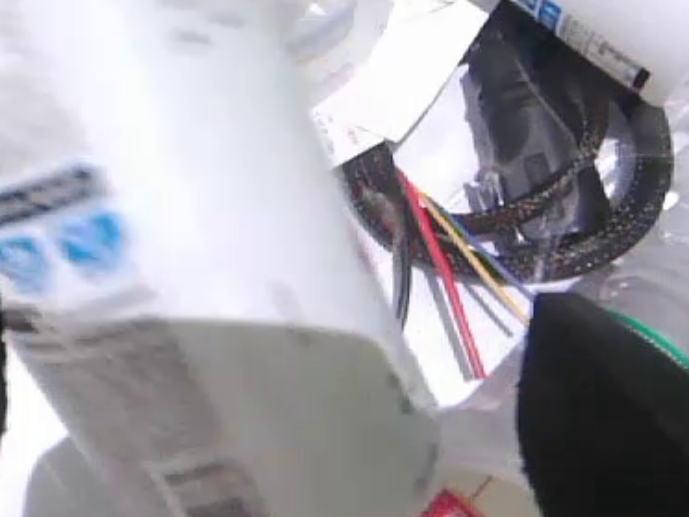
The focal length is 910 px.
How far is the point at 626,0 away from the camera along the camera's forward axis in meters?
0.234

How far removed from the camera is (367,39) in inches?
10.88

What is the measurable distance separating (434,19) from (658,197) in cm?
8.4

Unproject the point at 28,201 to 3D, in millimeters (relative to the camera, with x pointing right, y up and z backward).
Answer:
(-38, 7, -107)

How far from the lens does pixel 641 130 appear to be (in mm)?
272

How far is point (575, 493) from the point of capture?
0.370ft

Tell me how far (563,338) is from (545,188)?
16.1 cm

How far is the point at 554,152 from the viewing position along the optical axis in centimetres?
27.0

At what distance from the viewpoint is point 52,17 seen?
0.097 m

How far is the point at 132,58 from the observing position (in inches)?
4.00

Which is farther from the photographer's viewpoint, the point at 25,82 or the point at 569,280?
the point at 569,280

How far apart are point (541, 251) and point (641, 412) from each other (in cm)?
17.4

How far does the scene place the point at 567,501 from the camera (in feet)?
0.376

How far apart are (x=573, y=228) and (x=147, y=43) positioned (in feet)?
0.613

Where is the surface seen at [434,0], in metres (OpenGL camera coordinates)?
(0.029, 0.081, -0.284)

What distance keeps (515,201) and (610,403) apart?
0.170 m

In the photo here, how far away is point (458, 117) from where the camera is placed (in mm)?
279

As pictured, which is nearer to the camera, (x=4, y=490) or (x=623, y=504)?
(x=623, y=504)

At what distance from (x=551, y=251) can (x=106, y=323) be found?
0.174 m

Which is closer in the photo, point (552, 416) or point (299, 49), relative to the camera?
point (552, 416)

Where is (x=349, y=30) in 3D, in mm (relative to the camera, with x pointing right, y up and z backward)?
(2, 67, -265)
